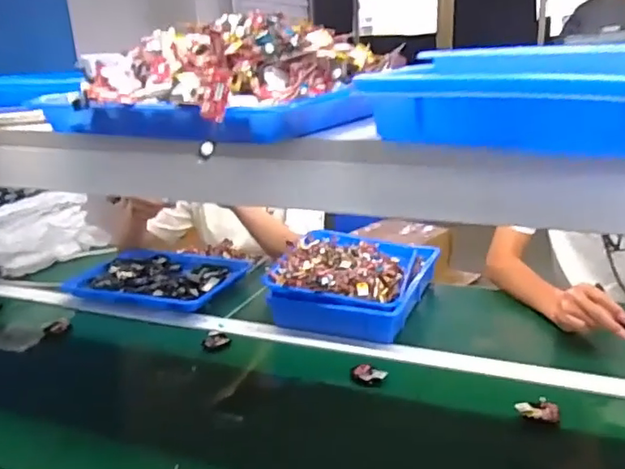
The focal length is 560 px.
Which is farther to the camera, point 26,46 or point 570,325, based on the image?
point 26,46

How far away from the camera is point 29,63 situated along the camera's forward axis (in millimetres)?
2062

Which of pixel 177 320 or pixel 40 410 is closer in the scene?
pixel 177 320

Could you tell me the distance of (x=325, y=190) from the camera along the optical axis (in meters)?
0.43

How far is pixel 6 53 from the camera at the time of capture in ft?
6.50

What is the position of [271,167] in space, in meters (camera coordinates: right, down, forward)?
(-0.031, -0.050, 0.427)

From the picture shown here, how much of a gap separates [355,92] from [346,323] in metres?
0.61

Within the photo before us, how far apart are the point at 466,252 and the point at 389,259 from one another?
1561 millimetres

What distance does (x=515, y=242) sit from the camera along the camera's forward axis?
110.2 cm

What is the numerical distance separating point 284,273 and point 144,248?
0.45m

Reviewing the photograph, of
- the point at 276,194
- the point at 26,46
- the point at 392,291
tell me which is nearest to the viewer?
the point at 276,194

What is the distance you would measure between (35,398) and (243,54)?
1.24 m

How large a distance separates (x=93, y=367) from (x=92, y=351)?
44mm

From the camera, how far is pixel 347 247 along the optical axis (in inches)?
45.31

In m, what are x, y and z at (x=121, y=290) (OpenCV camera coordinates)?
(-0.360, 0.106, 1.079)

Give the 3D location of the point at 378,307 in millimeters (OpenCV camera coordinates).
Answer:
(107, 118, 915)

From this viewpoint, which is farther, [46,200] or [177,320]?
[46,200]

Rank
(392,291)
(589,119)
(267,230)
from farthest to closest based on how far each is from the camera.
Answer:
(267,230)
(392,291)
(589,119)

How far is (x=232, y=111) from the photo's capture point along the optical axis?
35.5 cm

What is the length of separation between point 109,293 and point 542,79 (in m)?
0.94

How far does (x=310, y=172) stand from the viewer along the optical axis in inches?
16.69

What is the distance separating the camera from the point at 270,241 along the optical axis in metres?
1.11

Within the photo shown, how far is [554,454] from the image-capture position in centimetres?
113.7
